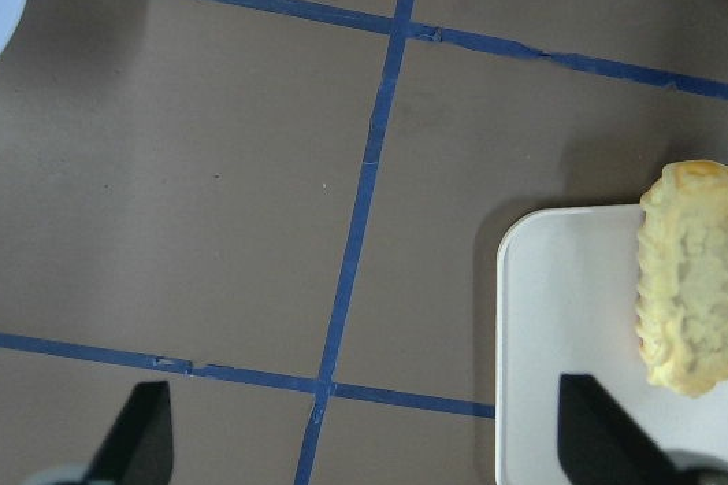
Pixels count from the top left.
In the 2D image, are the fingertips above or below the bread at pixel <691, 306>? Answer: Below.
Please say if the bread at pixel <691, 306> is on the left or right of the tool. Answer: Right.
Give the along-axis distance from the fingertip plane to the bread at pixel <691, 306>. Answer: ~21.1 centimeters.
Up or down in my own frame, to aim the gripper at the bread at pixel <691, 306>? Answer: Down.
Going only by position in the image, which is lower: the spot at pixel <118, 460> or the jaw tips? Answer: The spot at pixel <118, 460>.
